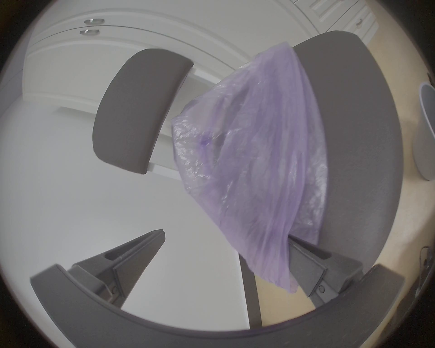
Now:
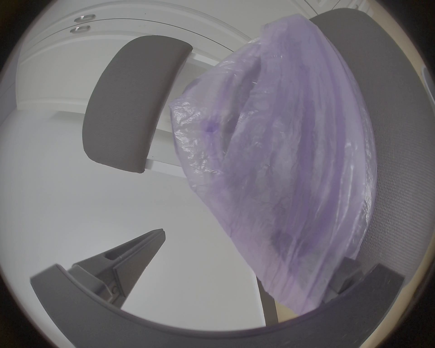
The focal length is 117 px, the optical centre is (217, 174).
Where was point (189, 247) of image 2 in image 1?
[182, 244]
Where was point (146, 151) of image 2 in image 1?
[148, 156]
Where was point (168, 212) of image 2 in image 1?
[164, 210]
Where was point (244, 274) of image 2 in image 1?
[231, 273]
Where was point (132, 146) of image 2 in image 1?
[137, 151]
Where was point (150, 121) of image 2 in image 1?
[153, 131]
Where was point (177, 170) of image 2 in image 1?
[175, 174]
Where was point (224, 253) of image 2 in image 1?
[213, 252]
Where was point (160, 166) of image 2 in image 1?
[160, 169]
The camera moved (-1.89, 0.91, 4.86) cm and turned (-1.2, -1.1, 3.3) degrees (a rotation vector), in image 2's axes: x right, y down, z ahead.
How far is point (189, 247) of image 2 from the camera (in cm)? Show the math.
In image 1: (182, 244)
Lens distortion: too large to triangulate
Depth by eye ≈ 45.5 cm
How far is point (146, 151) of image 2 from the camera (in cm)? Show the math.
In image 1: (148, 156)
Lens distortion: too large to triangulate
Depth by eye ≈ 23.8 cm
